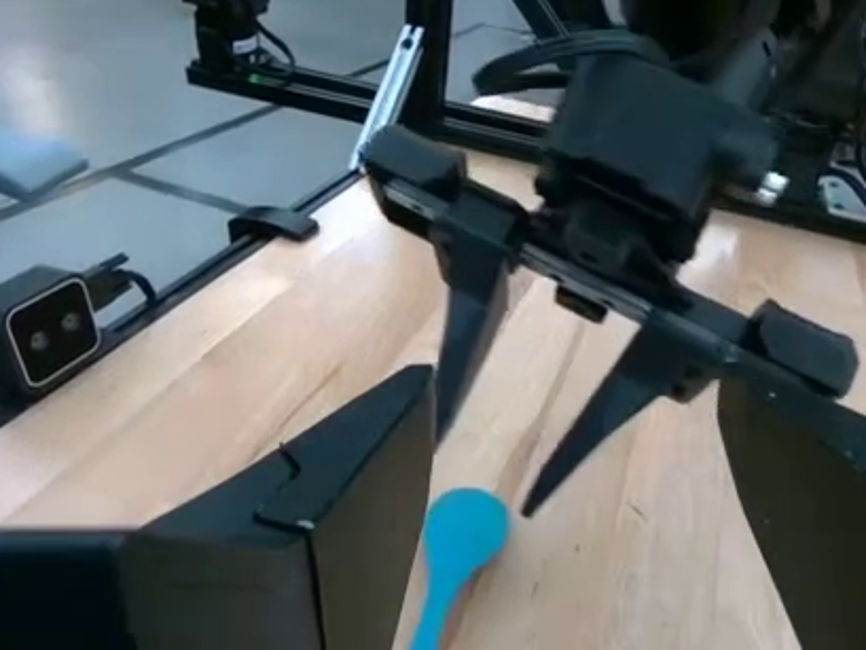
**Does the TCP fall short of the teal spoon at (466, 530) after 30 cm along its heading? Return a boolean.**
false

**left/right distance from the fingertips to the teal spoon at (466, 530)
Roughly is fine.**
Something like 3 cm left.

